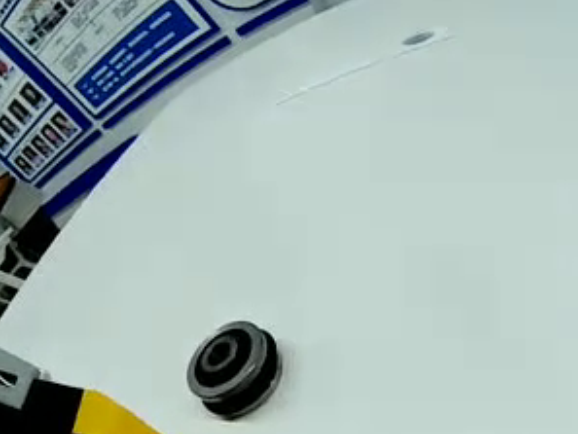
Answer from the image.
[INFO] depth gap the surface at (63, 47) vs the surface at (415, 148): 78.6 inches
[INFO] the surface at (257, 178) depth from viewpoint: 14.0 inches
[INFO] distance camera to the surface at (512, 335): 5.2 inches
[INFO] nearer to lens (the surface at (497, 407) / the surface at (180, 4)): the surface at (497, 407)
